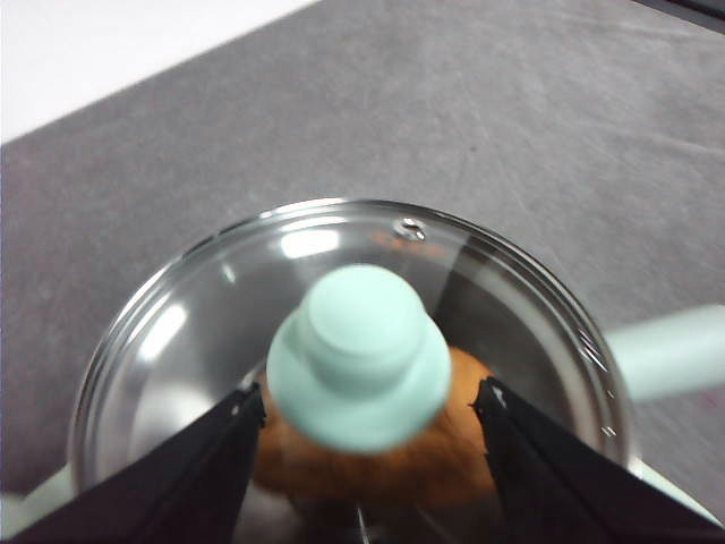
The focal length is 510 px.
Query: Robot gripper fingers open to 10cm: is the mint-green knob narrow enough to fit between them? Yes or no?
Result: Yes
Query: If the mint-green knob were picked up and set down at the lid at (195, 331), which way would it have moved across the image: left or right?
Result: Left
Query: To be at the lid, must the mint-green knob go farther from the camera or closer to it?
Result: Farther
